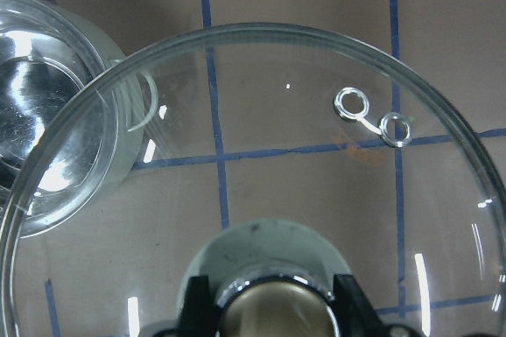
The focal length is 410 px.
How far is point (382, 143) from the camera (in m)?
0.534
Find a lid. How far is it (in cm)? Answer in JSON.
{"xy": [255, 132], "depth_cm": 52.2}
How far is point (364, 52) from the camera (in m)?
0.191
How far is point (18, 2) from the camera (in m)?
0.376
